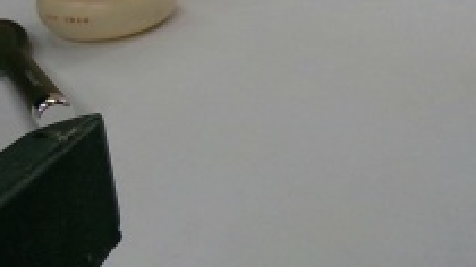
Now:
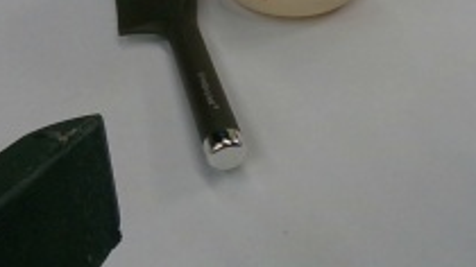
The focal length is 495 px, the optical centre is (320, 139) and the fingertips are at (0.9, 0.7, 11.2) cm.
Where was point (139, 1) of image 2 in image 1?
out of view
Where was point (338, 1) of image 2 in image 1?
[158, 15]
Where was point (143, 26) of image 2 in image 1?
out of view
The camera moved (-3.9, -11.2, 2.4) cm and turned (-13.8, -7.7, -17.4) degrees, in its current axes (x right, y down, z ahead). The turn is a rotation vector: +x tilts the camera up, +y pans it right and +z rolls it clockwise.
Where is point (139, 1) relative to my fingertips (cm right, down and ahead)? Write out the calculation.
Same point in image 1: out of view, so can't triangulate
Estimated depth ≈ 30.2 cm
Right of the camera ≈ -11.2 cm
Down from the camera ≈ -8.5 cm
Offset = (right, down, depth) - fingertips = (-11.2, -8.5, 30.2) - (0.9, 0.7, 11.2) = (-12.1, -9.2, 19.0) cm
Would closing now pinch that exact spot? no
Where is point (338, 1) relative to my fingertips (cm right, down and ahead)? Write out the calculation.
Same point in image 1: (158, 15)
Lens distortion: small
Without the rotation = (158, 15) rotated by (13.8, 7.7, 17.4) degrees = (281, -153)
Disparity in y = -153 - 1 = -154 px
Pixels from centre = -153 - 139 = -292 px
Depth = (focal length × move down - pixels from centre × move ahead) / disparity = (495 × (-11.2) - (-292) × 2.4) / (-154) = (-5544 - (-700.8)) / (-154) = -4843.2 / (-154) = 31.4 cm
Right of the camera ≈ 1.1 cm
Down from the camera ≈ -8.9 cm
Offset = (right, down, depth) - fingertips = (1.1, -8.9, 31.4) - (0.9, 0.7, 11.2) = (0.2, -9.6, 20.2) cm
Would closing now pinch that exact spot? no
